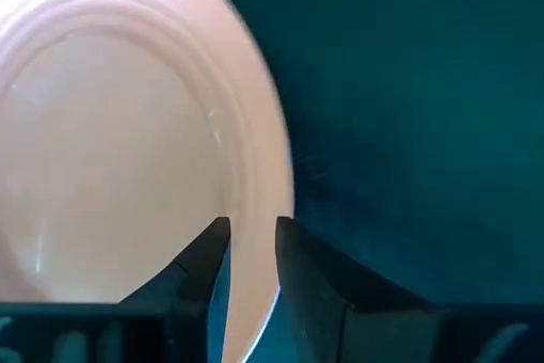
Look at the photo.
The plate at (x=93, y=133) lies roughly 13 centimetres from the fingertips.
